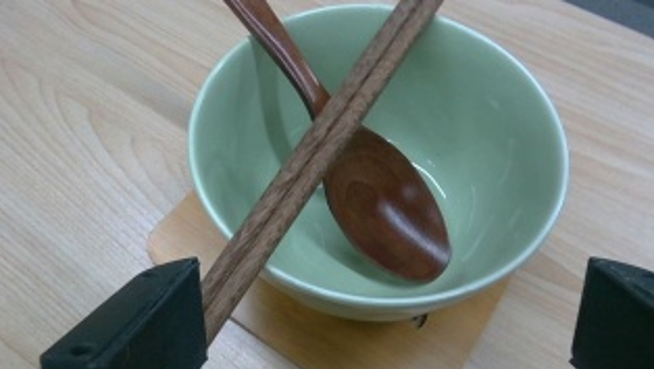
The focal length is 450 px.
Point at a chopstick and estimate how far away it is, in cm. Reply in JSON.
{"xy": [240, 261], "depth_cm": 11.8}
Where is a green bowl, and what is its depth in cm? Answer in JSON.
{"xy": [465, 111], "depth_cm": 18.3}
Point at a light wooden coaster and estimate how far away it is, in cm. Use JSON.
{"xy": [388, 363], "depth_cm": 17.6}
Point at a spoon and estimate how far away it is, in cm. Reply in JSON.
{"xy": [378, 197], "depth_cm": 17.3}
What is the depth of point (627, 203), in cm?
22.2
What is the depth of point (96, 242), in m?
0.196
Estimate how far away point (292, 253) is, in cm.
18.3
